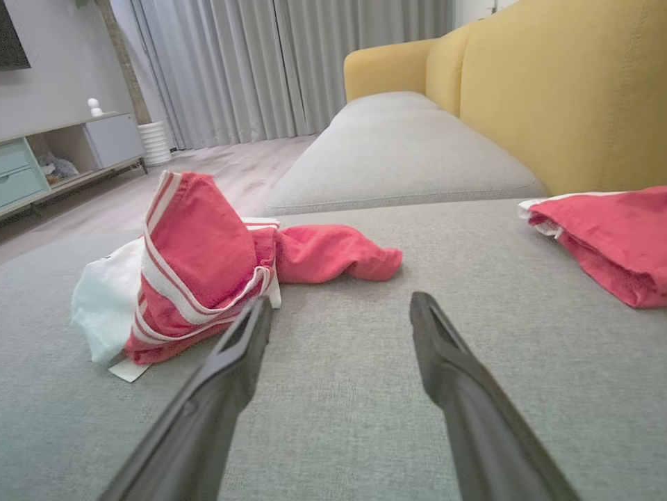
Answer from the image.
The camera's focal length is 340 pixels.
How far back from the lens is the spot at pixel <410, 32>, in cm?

330.8 centimetres.

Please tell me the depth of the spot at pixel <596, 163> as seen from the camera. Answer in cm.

54.8 centimetres.

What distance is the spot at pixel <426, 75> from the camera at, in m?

2.542 metres.

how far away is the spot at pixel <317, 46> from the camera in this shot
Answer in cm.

344.9 centimetres.

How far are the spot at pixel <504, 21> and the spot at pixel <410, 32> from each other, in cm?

271.7 centimetres.

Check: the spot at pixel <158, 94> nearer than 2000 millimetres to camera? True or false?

False.

